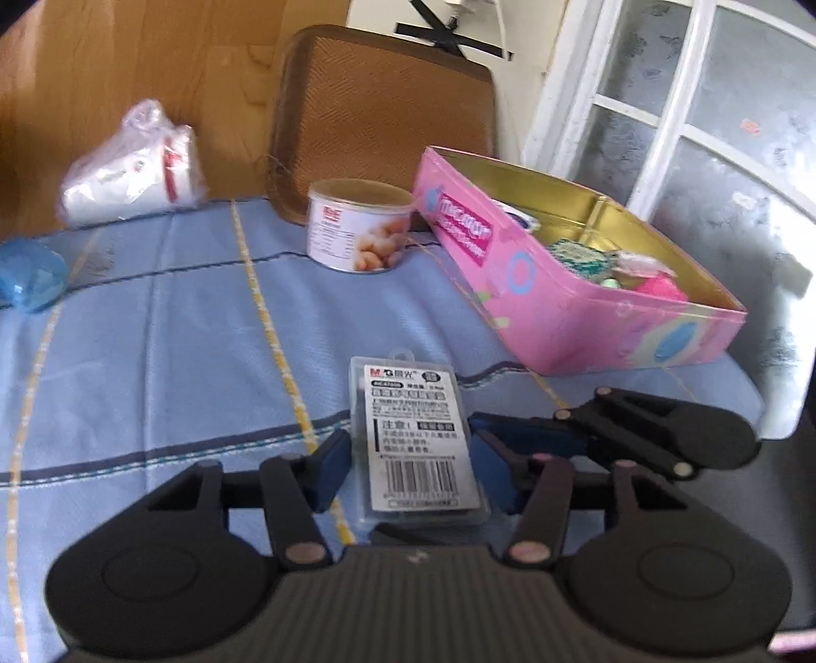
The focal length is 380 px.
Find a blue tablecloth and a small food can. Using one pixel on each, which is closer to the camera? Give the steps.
Blue tablecloth: at (179, 332), depth ≈ 19.4 cm
Small food can: at (357, 232), depth ≈ 26.7 cm
Comparison: 19.4 < 26.7
Answer: blue tablecloth
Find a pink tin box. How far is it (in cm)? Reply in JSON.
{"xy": [587, 301], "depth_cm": 20.7}
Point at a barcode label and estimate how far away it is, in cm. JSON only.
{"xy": [413, 439], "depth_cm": 16.7}
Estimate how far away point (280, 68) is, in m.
0.355
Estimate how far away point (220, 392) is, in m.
0.171
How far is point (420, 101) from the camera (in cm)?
45.9
